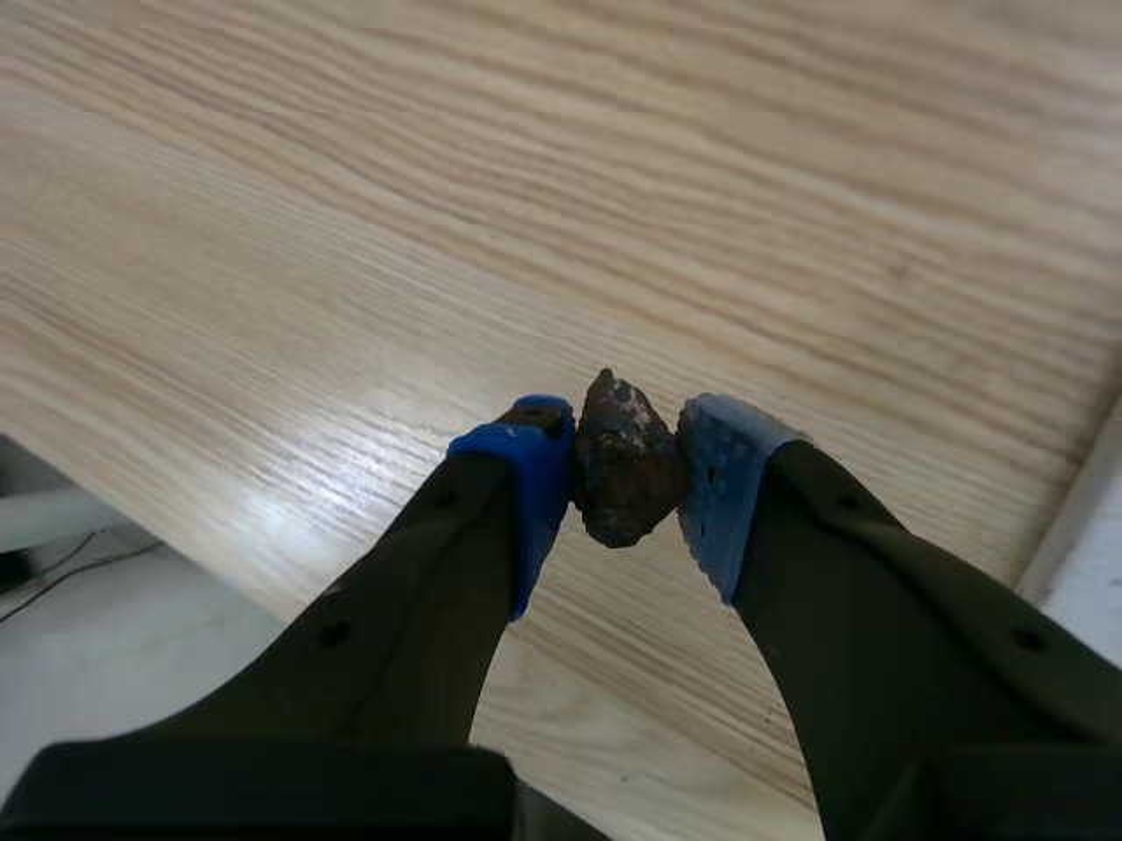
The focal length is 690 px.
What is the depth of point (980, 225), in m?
0.123
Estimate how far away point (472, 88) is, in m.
0.160
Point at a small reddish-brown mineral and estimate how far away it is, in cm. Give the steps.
Location: (633, 480)
Edges: (627, 383), (633, 543)
Size in the image = √((633 - 627)² + (543 - 383)²) = 160 px
Physical size ≈ 3.1 cm
Distance = focal length · physical size / size in the image = 690 · 3.1 / 160 = 13.4 cm
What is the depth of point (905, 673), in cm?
8.1
